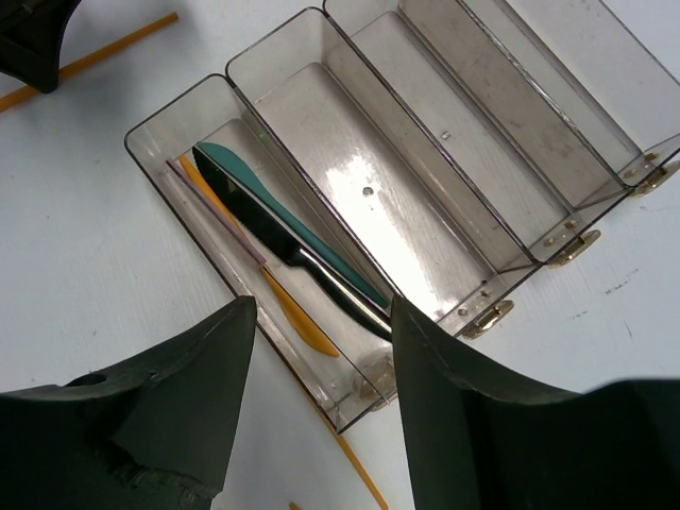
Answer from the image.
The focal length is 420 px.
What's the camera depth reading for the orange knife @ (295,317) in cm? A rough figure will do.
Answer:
approximately 30 centimeters
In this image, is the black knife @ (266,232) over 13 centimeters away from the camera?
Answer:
yes
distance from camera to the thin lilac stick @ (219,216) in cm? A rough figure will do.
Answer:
approximately 30 centimeters
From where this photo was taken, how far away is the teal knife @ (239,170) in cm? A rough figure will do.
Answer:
approximately 31 centimeters
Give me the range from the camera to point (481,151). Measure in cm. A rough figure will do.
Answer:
approximately 33 centimeters
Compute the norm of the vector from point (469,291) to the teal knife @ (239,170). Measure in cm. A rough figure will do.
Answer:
approximately 20 centimeters
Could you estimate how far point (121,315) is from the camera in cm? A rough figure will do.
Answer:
approximately 30 centimeters
